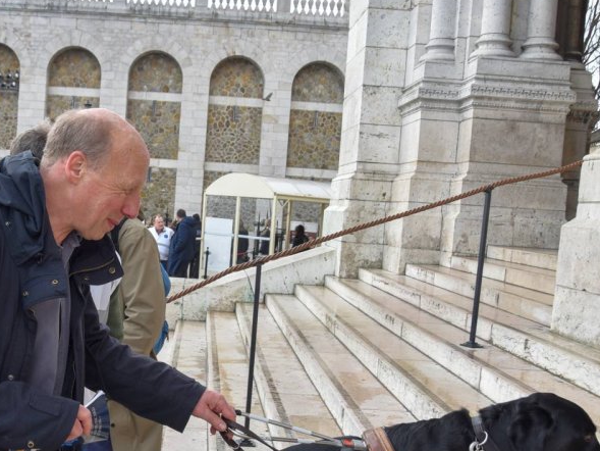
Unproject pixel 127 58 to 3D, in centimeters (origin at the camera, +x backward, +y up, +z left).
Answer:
(-2841, 587, 607)

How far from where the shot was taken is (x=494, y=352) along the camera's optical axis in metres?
5.71

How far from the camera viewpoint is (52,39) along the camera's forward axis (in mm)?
28097

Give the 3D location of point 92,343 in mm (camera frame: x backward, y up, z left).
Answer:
(-2605, -388, 686)

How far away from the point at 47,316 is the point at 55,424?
359 mm

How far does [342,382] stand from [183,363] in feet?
10.2

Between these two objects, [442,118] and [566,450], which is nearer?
[566,450]

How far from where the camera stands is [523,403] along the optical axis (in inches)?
106

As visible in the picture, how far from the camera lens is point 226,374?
7292 millimetres

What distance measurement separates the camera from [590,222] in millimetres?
5393

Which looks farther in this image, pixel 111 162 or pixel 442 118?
pixel 442 118

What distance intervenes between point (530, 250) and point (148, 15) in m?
22.6

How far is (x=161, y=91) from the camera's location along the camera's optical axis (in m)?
29.2

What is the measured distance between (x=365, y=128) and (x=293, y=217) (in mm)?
17945

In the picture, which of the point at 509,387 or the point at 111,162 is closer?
the point at 111,162

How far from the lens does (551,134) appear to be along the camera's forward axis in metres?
9.57

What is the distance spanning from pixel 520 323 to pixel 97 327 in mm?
4176

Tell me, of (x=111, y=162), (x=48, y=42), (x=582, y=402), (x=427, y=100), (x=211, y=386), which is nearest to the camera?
(x=111, y=162)

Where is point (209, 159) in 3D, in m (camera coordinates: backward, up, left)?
(-29.45, 2.38, 3.31)

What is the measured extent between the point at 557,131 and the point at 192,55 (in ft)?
68.7

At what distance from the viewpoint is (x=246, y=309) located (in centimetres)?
1087

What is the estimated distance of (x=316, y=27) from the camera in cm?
2948

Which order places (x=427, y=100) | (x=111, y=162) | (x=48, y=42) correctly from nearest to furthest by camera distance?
(x=111, y=162) < (x=427, y=100) < (x=48, y=42)
